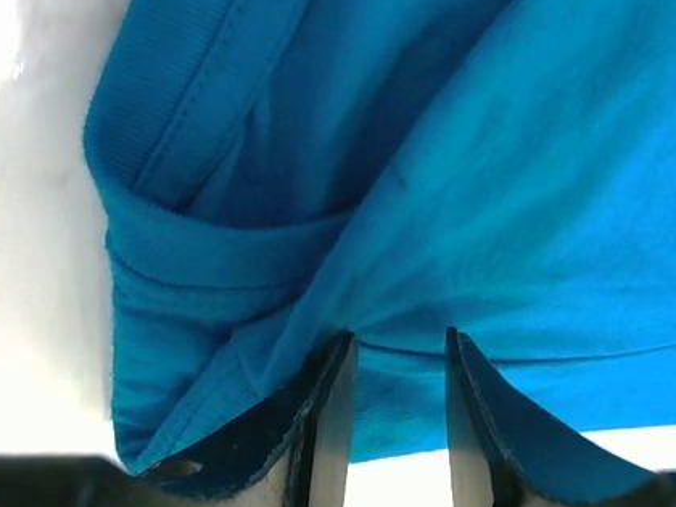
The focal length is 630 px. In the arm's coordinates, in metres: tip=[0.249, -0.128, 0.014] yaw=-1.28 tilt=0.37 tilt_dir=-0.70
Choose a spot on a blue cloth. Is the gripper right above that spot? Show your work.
Blue cloth: at (591, 132)
Spot straight below the gripper: (394, 350)
Offset right in the picture ≈ 0.039 m
Offset up in the picture ≈ 0.051 m
Picture right, in the arm's axes = (cos(yaw), sin(yaw)) = (cos(-1.28), sin(-1.28)) = (0.287, -0.958)
Picture up, in the arm's axes = (-sin(yaw), cos(yaw)) = (0.958, 0.287)
Move = offset right * picture right + offset up * picture up = 0.039 * (0.287, -0.958) + 0.051 * (0.958, 0.287) = (0.060, -0.023) m
Goal = tip + move = (0.249, -0.128) + (0.060, -0.023) = (0.309, -0.151) m
Length of the move = sqrt(0.060^2 + (-0.023)^2) = 0.064 m
Lined up (within 0.02 m)? 0.064 >= 0.02, so no
